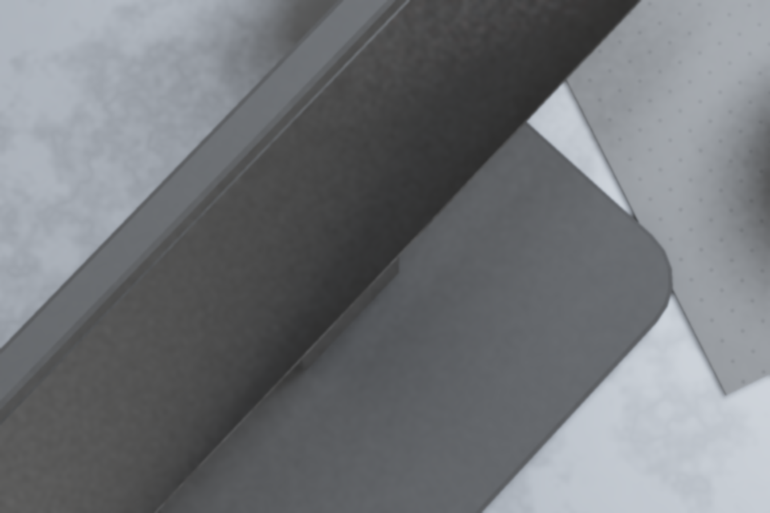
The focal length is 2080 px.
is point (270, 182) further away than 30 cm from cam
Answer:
Yep
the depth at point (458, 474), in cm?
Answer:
84 cm
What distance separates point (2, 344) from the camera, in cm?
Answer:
86 cm
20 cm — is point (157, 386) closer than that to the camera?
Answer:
Nope
